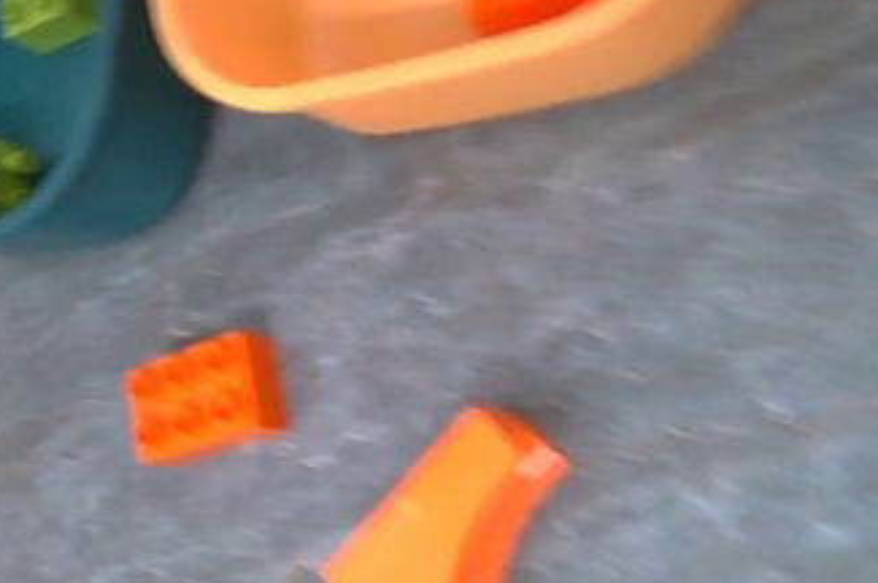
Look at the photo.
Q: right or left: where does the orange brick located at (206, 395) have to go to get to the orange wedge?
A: right
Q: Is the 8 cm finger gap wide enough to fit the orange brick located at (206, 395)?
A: Yes
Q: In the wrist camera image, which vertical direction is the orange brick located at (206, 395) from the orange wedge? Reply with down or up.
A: up
